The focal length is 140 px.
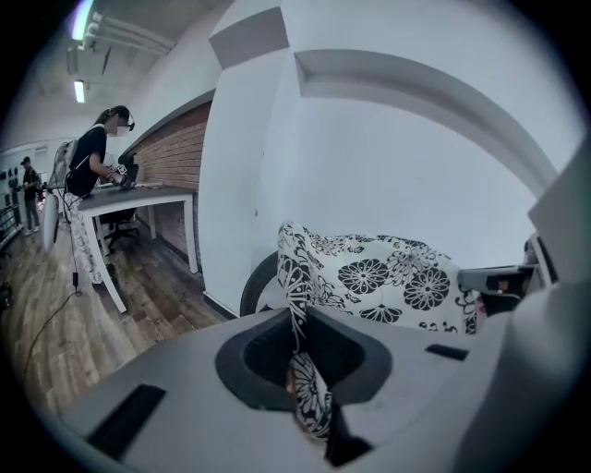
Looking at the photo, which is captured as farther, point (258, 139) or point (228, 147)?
point (228, 147)

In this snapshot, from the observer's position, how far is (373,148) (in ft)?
1.54

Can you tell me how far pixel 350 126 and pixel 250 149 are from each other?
42.2 cm

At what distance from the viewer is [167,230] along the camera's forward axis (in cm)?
124.7

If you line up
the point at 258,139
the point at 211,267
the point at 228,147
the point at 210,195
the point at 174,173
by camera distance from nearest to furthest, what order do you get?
the point at 258,139 → the point at 228,147 → the point at 210,195 → the point at 211,267 → the point at 174,173

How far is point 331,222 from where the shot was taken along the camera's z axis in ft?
2.00

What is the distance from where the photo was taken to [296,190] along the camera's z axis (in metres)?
0.63

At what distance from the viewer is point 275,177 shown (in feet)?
1.82

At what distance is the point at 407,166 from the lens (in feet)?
1.44

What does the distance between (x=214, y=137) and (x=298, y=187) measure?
474 millimetres

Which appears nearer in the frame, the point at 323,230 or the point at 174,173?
the point at 323,230

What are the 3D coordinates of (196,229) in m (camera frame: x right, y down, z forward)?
(-0.833, -0.053, 1.001)

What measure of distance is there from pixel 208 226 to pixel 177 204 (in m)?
0.77

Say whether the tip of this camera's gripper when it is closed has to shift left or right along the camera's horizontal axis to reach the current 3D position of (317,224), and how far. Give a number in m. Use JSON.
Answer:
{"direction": "right", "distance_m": 0.086}

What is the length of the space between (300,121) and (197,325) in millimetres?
1275

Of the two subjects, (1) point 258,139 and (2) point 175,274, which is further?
(2) point 175,274

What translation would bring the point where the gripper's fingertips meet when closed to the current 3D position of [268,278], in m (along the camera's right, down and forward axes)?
(-0.110, 0.098, 0.365)

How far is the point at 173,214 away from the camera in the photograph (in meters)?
1.11

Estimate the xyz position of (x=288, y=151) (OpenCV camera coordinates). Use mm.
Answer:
(-38, -380, 571)

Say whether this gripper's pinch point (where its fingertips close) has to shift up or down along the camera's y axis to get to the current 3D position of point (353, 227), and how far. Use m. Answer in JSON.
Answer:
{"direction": "up", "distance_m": 0.089}

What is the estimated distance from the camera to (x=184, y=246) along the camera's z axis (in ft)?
3.79

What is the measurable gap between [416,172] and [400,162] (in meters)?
0.08

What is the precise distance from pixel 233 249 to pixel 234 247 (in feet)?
0.06

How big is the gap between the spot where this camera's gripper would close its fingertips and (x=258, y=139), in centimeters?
55.4

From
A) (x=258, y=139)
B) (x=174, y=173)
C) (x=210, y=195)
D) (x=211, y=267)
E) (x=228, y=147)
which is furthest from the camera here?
(x=174, y=173)

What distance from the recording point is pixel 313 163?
0.57 meters

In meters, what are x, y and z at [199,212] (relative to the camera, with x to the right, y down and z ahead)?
(-0.540, -0.132, 0.667)
